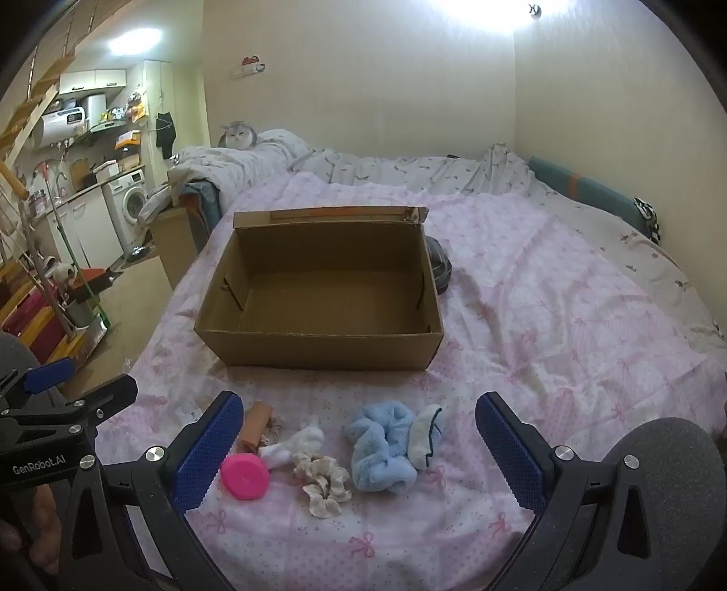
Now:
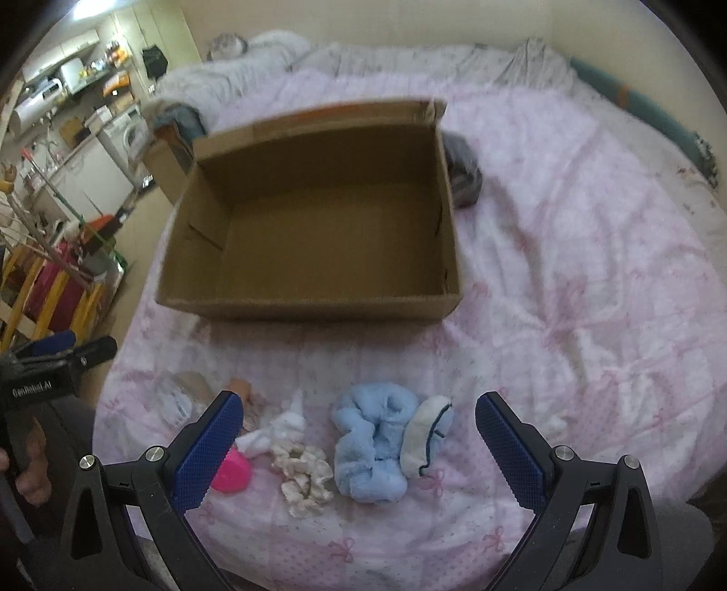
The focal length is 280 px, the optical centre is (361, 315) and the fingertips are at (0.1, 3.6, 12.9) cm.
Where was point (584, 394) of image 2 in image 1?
[545, 401]
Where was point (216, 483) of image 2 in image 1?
[233, 489]
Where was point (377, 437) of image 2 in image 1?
[388, 439]
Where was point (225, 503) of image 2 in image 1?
[239, 511]
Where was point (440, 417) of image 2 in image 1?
[436, 414]
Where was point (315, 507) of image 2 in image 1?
[334, 505]
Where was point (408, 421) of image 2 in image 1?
[412, 423]
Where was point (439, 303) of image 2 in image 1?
[428, 338]
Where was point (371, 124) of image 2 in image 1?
[366, 221]
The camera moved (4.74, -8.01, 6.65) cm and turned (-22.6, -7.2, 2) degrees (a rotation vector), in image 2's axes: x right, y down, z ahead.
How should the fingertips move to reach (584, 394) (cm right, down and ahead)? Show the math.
Same point in image 1: (545, 401)
Lens distortion: large, but it has little effect on this depth
Without the rotation = (545, 401) rotated by (22.6, 7.2, -2) degrees = (593, 283)
Disparity in y = 283 - 394 = -111 px
Pixels from centre = 283 - 315 = -32 px
Depth = (focal length * move down - pixels from centre * move ahead) / disparity = (280 * (-8.01) - (-32) * 6.65) / (-111) = (-2242.8 - (-212.8)) / (-111) = -2030 / (-111) = 18.3 cm
Right of the camera: about 19.8 cm
Down from the camera: about 7.1 cm
Offset = (right, down, depth) - fingertips = (19.8, 7.1, 18.3) - (0.1, 3.6, 12.9) = (19.7, 3.5, 5.4) cm
If I closed now, would that point be between the fingertips? no
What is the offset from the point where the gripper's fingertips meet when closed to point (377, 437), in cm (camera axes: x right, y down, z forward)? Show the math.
Same point in image 1: (388, 439)
Lens distortion: small
Without the rotation = (388, 439) rotated by (22.6, 7.2, -2) degrees = (423, 321)
Disparity in y = 321 - 437 = -116 px
Pixels from centre = 321 - 315 = 6 px
Depth = (focal length * move down - pixels from centre * move ahead) / disparity = (280 * (-8.01) - 6 * 6.65) / (-116) = (-2242.8 - 39.9) / (-116) = -2282.7 / (-116) = 19.7 cm
Right of the camera: about 1.2 cm
Down from the camera: about 9.2 cm
Offset = (right, down, depth) - fingertips = (1.2, 9.2, 19.7) - (0.1, 3.6, 12.9) = (1.1, 5.6, 6.8) cm
If I closed now, would that point be between the fingertips? no
